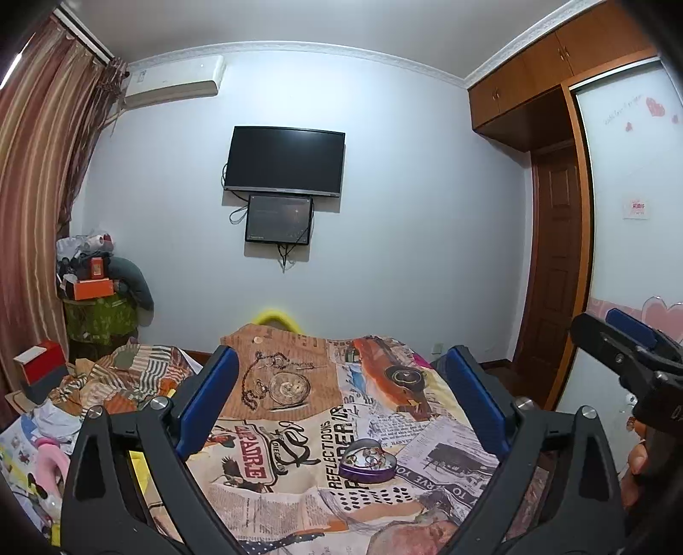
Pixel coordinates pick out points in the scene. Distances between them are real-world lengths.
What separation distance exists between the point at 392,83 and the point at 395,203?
0.972 meters

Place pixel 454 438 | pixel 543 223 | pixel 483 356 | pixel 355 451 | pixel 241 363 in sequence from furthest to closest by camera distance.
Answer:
pixel 483 356 → pixel 543 223 → pixel 241 363 → pixel 454 438 → pixel 355 451

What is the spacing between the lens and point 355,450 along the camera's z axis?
405 millimetres

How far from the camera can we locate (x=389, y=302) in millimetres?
1737

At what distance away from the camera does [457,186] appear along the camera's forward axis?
5.685 ft

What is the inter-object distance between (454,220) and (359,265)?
0.783 metres

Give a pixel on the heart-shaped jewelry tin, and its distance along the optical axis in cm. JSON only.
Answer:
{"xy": [368, 461], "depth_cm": 37.3}

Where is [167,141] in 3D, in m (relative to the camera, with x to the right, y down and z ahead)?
(-1.215, -0.925, 1.341)

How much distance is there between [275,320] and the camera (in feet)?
5.222

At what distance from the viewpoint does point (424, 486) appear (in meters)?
0.318

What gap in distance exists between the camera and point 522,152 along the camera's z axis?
1807mm

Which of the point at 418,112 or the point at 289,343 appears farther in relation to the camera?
the point at 418,112

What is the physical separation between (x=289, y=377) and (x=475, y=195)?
5.929 feet

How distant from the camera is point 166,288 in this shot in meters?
1.456

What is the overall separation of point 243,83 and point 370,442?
2.065 m

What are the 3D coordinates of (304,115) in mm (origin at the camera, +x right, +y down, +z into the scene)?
(-252, -1059, 1495)

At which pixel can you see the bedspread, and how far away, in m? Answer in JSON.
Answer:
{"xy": [299, 427], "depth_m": 0.514}

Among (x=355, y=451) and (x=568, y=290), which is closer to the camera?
(x=355, y=451)

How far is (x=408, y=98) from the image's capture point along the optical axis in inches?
62.83
